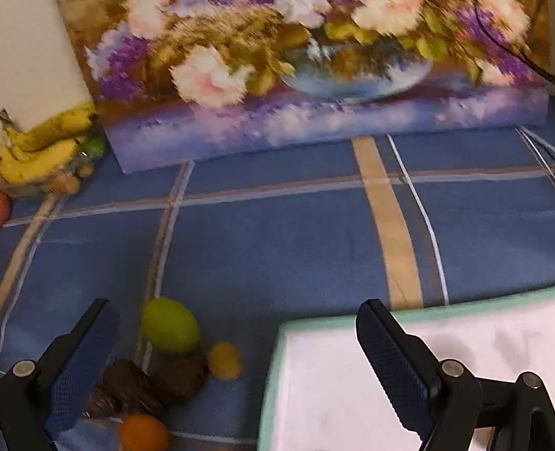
- For this image, determine the depth of the spot at pixel (437, 303). (Unit: meters) Format: JSON
- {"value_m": 0.213}
- depth of the spot at pixel (236, 193)
(Unit: meters) Format: JSON
- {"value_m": 0.316}
- I need the actual distance from the spot at pixel (397, 358) to the spot at pixel (328, 219), not the on-screen one. (Unit: meters) Format: JSON
- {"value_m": 0.198}
- farther from camera: the spot at pixel (397, 358) or the spot at pixel (349, 166)? Format: JSON
- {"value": "spot at pixel (349, 166)"}
